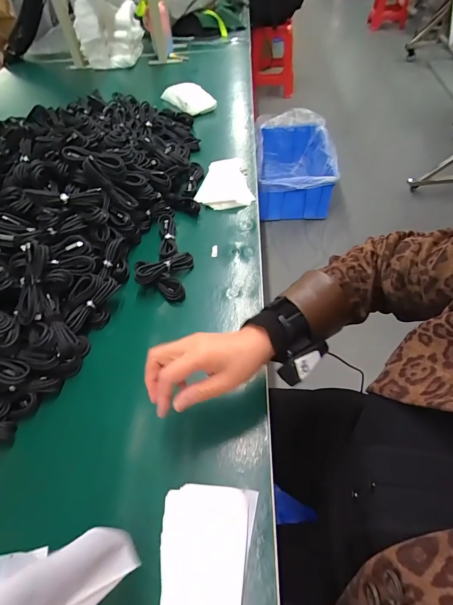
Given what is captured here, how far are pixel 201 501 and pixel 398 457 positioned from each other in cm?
22.1

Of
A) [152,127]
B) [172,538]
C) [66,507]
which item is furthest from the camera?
[152,127]

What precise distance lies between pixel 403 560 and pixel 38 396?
44.1 cm

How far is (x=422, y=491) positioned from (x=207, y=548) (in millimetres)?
232

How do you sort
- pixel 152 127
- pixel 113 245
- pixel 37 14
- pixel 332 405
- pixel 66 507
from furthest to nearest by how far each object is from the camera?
pixel 37 14
pixel 152 127
pixel 113 245
pixel 332 405
pixel 66 507

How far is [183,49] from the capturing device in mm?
1254

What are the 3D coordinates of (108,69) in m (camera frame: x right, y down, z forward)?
(-0.443, -0.873, 1.185)

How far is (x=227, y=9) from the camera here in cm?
130.3

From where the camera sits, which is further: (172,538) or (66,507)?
(66,507)

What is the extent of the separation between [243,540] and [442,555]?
0.214 metres

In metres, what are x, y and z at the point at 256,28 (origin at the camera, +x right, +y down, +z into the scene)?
(0.202, -1.875, 2.161)

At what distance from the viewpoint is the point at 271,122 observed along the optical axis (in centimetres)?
189.1

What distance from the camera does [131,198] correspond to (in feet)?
1.954

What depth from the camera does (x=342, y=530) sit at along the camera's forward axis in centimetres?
32.0

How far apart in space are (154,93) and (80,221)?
991 mm

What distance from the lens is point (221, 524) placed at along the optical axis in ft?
1.129

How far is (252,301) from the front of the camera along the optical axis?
52.4 cm

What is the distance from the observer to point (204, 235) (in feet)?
2.078

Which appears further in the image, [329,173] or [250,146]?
[329,173]

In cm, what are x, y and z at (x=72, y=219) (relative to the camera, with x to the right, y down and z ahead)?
(-25.5, -13.7, 52.3)

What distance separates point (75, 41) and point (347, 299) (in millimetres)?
1343

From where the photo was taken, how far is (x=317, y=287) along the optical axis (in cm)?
37.4
